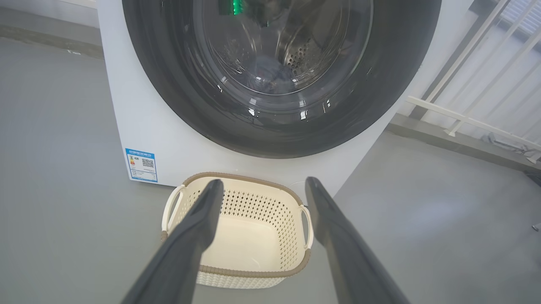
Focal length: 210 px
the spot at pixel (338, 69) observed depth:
0.409 metres
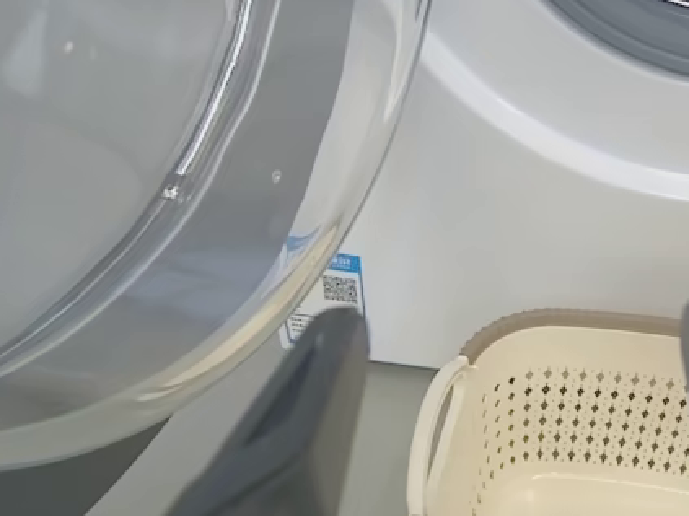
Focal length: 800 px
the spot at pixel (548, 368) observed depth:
0.535 metres
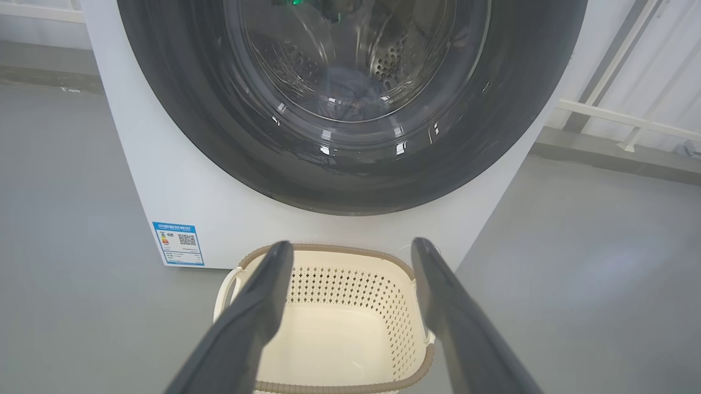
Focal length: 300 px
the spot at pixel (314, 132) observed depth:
0.420 metres
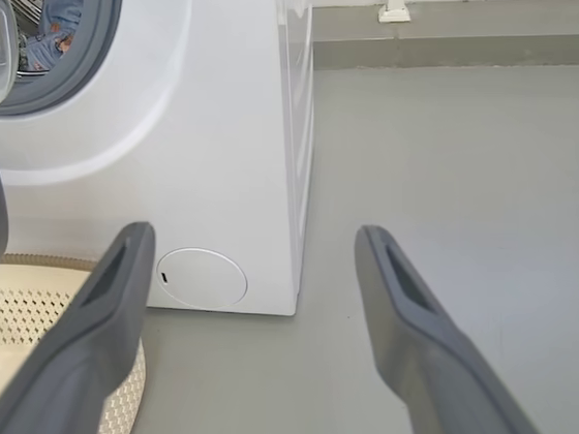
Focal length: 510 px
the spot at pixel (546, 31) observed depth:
1.165 metres
